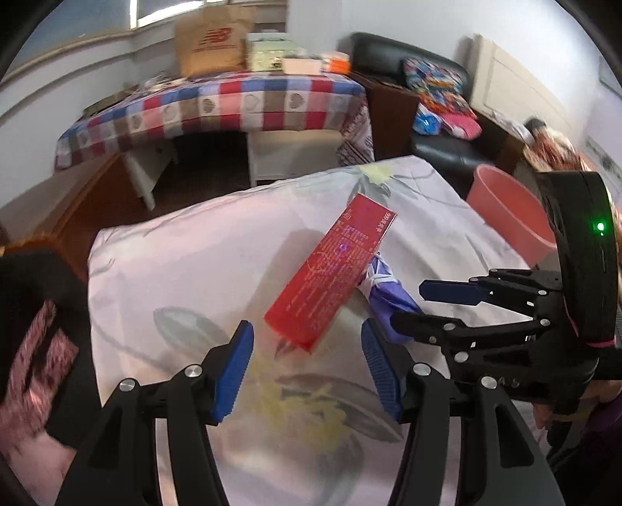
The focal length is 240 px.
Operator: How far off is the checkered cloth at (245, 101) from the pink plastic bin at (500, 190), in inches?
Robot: As the crow flies, the pink plastic bin at (500, 190) to the checkered cloth at (245, 101) is 31.3 in.
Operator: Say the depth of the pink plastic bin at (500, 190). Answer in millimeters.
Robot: Seen from the camera, the pink plastic bin at (500, 190) lies at a depth of 399 mm.
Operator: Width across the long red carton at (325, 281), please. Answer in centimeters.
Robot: The true width of the long red carton at (325, 281) is 4.2 cm.
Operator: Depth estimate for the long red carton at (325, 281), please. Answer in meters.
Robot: The long red carton at (325, 281) lies at roughly 0.177 m from the camera.
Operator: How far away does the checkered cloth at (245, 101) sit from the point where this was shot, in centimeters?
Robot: The checkered cloth at (245, 101) lies at roughly 65.1 cm from the camera.
